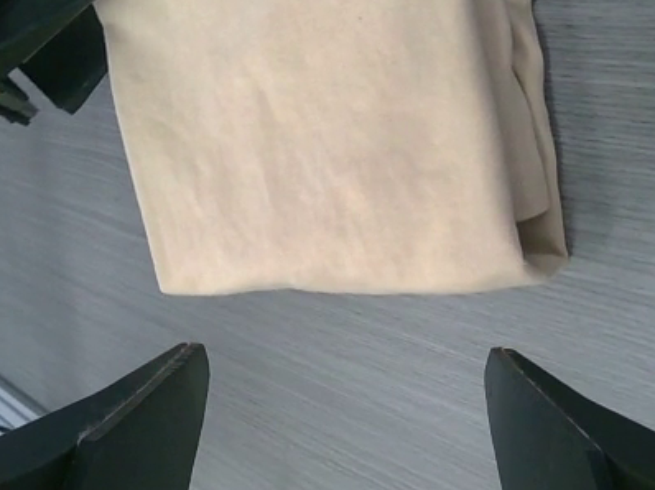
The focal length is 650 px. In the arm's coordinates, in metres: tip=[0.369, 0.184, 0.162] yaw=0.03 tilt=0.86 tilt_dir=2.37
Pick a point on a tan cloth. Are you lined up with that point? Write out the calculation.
Tan cloth: pixel (325, 53)
Going straight down, the gripper lands at: (574, 242)
Offset right in the picture ~ -0.101 m
Offset up in the picture ~ 0.072 m
Picture right, in the arm's axes = (cos(yaw), sin(yaw)) = (cos(0.03), sin(0.03)) = (1.000, 0.030)
Picture up, in the arm's axes = (-sin(yaw), cos(yaw)) = (-0.030, 1.000)
Move = offset right * picture right + offset up * picture up = -0.101 * (1.000, 0.030) + 0.072 * (-0.030, 1.000) = (-0.103, 0.069) m
Goal = tip + move = (0.369, 0.184) + (-0.103, 0.069) = (0.266, 0.253) m
Distance to move = sqrt((-0.103)**2 + 0.069**2) = 0.124 m
Lined up (within 0.02 m)? 0.124 >= 0.02, so no
